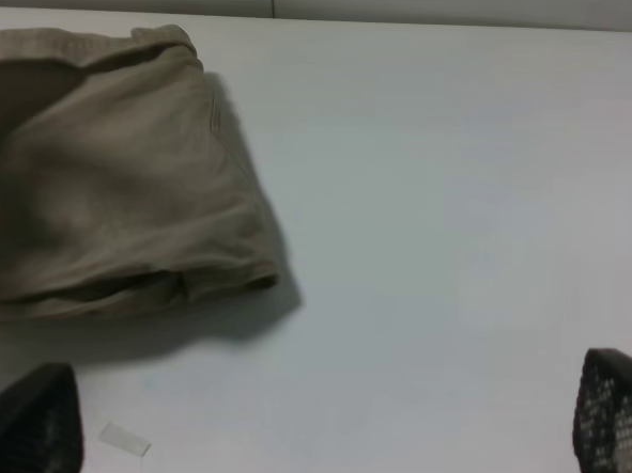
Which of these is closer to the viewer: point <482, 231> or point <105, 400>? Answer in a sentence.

Out of point <482, 231> and point <105, 400>, closest to the camera is point <105, 400>.

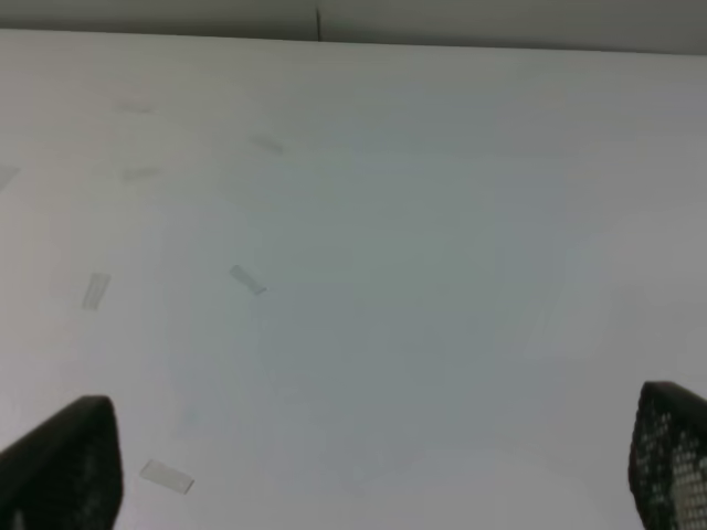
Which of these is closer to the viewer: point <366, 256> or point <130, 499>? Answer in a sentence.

Out of point <366, 256> and point <130, 499>, closest to the camera is point <130, 499>.

